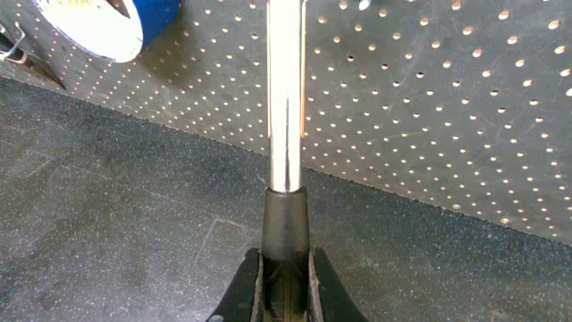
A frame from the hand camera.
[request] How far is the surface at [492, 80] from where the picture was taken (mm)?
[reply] 195 mm
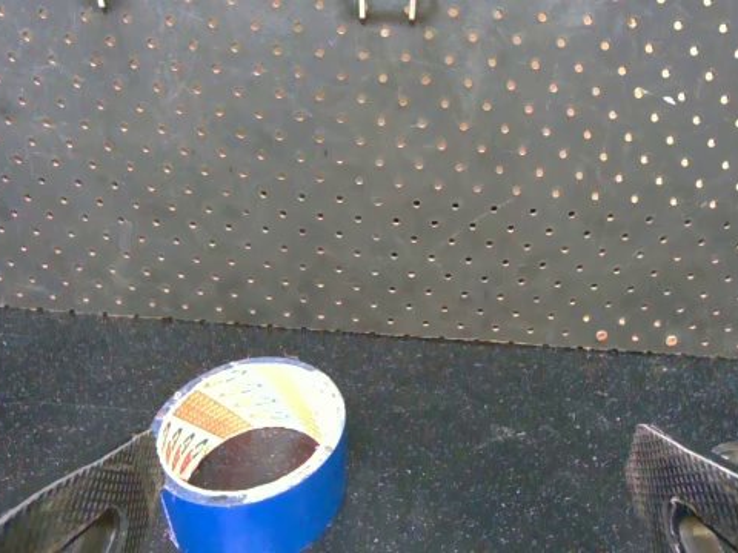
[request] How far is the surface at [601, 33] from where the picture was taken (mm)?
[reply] 278 mm
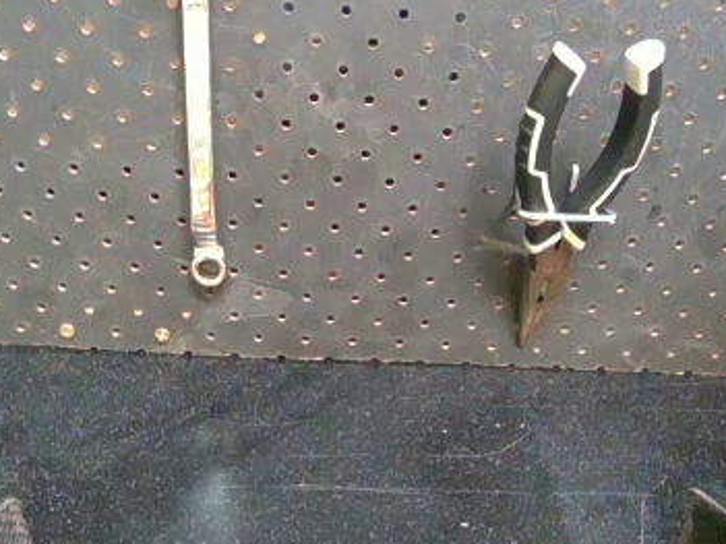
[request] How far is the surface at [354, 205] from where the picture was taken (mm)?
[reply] 344 mm
